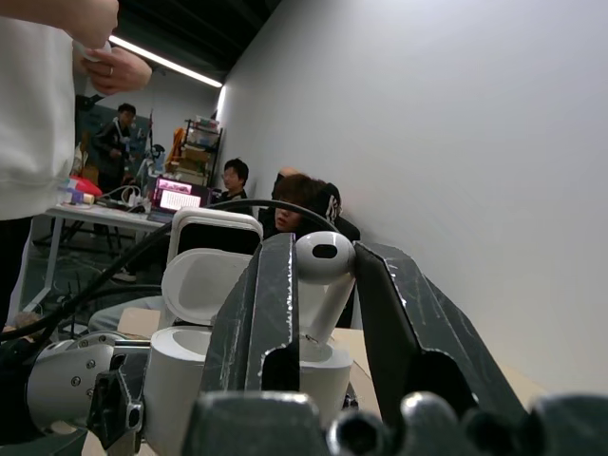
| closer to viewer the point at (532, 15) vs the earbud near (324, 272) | the earbud near (324, 272) |
